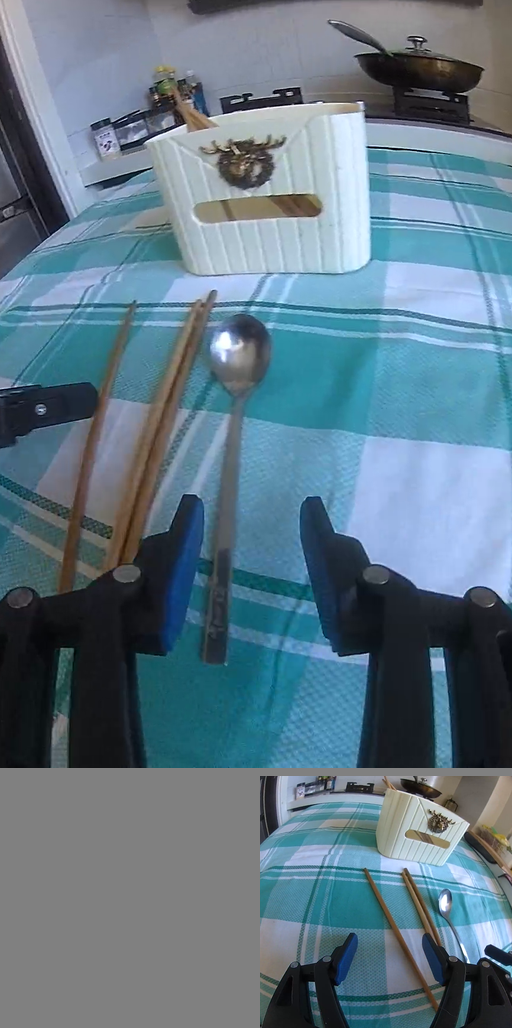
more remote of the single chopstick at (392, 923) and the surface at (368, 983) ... The single chopstick at (392, 923)
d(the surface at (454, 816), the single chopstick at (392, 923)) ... 200 mm
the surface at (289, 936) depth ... 101 mm
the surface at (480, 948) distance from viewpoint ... 149 mm
